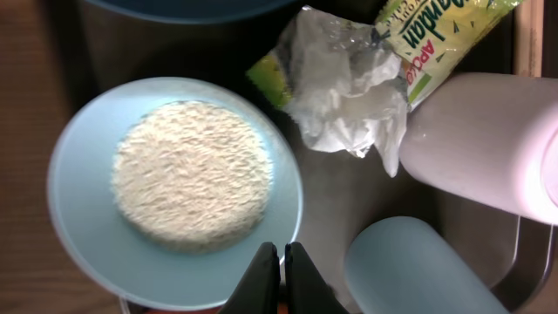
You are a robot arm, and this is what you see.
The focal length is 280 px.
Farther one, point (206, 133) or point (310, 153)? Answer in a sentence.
Point (310, 153) lies farther out.
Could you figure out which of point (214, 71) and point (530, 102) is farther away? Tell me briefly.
Point (214, 71), I'd say.
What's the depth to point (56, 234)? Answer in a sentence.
It's roughly 186 millimetres from the lens.
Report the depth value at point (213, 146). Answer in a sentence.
The camera is 161 millimetres from point (213, 146).
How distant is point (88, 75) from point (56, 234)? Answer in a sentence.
My estimate is 108 millimetres.
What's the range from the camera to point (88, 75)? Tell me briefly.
About 163 millimetres.
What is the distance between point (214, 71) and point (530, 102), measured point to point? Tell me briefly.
Estimated: 151 millimetres.
